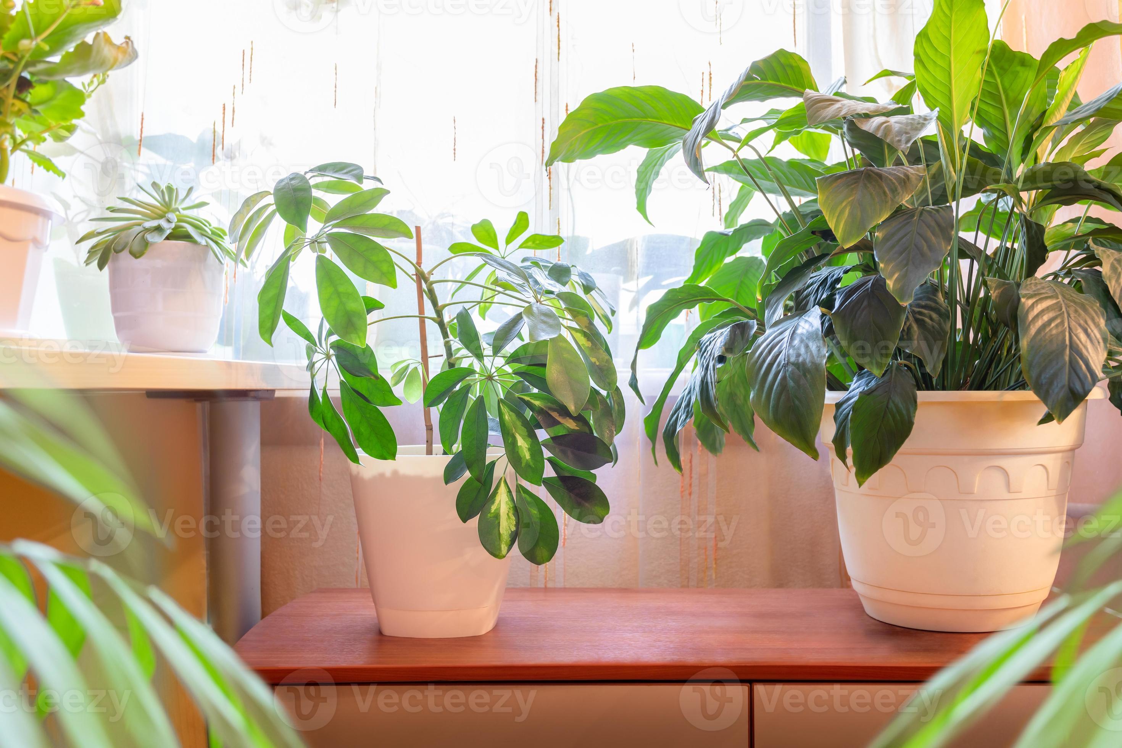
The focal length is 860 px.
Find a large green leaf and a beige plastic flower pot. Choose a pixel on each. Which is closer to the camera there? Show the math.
Large green leaf: at (623, 122), depth ~ 92.0 cm
Beige plastic flower pot: at (961, 511), depth ~ 79.3 cm
Comparison: 79.3 < 92.0
Answer: beige plastic flower pot
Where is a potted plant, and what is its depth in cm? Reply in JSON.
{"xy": [469, 385], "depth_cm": 81.5}
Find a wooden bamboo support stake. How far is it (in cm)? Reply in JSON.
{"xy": [423, 348], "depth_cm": 89.0}
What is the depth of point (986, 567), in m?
0.79
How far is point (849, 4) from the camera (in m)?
1.22
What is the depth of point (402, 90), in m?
1.20
